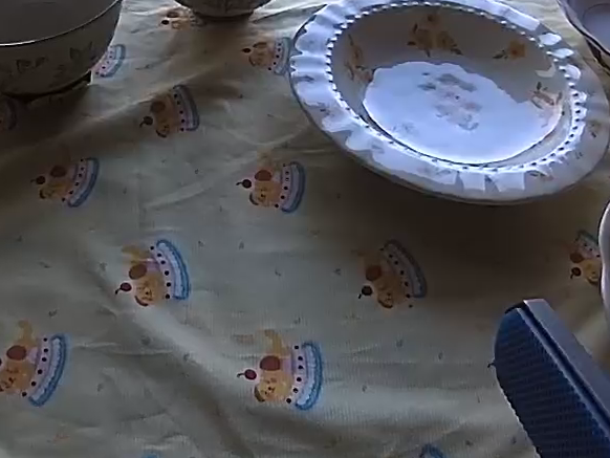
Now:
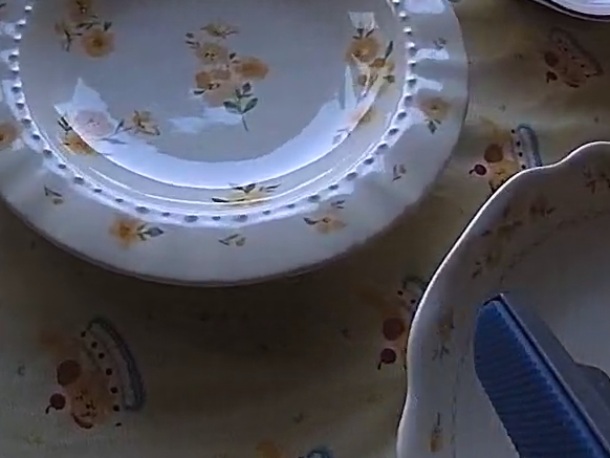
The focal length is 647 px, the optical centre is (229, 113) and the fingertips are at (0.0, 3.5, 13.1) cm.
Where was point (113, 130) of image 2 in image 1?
[391, 129]
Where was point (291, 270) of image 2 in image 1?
[527, 199]
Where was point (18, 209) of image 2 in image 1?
[357, 154]
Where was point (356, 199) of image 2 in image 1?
[557, 166]
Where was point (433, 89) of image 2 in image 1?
[591, 116]
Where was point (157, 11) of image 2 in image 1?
[404, 66]
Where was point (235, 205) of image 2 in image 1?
[485, 166]
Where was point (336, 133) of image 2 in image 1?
[534, 140]
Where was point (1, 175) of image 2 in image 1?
[340, 134]
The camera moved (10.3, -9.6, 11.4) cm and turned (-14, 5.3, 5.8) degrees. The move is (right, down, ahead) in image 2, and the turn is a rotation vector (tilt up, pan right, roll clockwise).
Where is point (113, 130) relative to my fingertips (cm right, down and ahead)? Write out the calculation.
Match in image 1: (391, 129)
Lens distortion: small
Without the rotation = (391, 129) rotated by (14, -5.3, -5.8) degrees = (325, -44)
Parallax in x = 325 - 113 = 212 px
Pixels from centre = 325 - 229 = 96 px
Depth = (focal length * move right - pixels from centre * move ahead) / parallax = (647 * 10.3 - 96 * 11.4) / 212 = (6664.1 - 1094.4) / 212 = 5569.7 / 212 = 26.3 cm
Right of the camera = (x - centre x) * depth / focal length = (113 - 229) * 26.3 / 647 = -4.7 cm
Down from the camera = (y - centre y) * depth / focal length = (130 - 113) * 26.3 / 647 = 0.7 cm
From the fingertips = (right, down, depth) - fingertips = (-4.7, 0.7, 26.3) - (0.0, 3.5, 13.1) = (-4.7, -2.8, 13.2) cm
Would closing now pinch that exact spot? no
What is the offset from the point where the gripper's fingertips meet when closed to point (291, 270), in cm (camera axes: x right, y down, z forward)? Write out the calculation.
Match in image 1: (527, 199)
Lens distortion: significant, but it mostly cancels in the depth
Without the rotation = (527, 199) rotated by (14, -5.3, -5.8) degrees = (457, 13)
Parallax in y = 13 - 270 = -257 px
Pixels from centre = 13 - 113 = -100 px
Depth = (focal length * move down - pixels from centre * move ahead) / parallax = (647 * (-9.6) - (-100) * 11.4) / (-257) = (-6211.2 - (-1140)) / (-257) = -5071.2 / (-257) = 19.7 cm
Right of the camera: about 2.0 cm
Down from the camera: about 4.9 cm
From the fingertips = (right, down, depth) - fingertips = (2.0, 4.9, 19.7) - (0.0, 3.5, 13.1) = (2.0, 1.4, 6.6) cm
Would closing now pinch that exact spot? no
